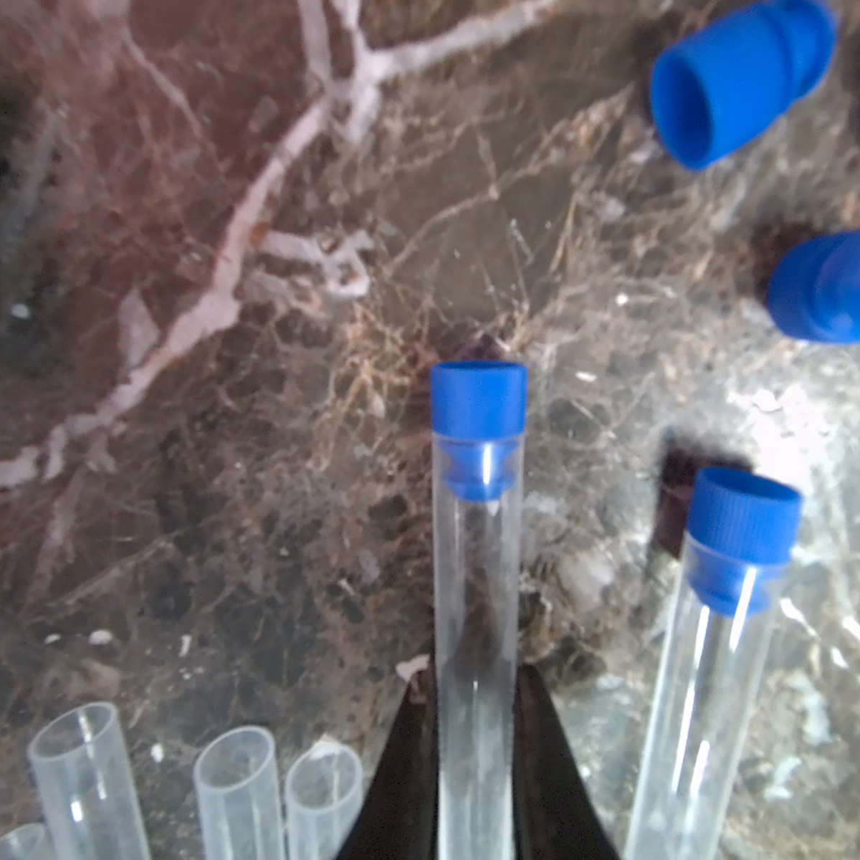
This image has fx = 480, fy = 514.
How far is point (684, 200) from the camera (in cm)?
7.8
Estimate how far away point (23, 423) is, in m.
0.099
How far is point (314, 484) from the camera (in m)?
0.095
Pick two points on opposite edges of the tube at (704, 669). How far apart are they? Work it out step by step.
Actual span ≈ 1.9 cm
Edges: (660, 660), (758, 682)
Span in the image = √((758 − 660)² + (682 − 660)²) = 100 px
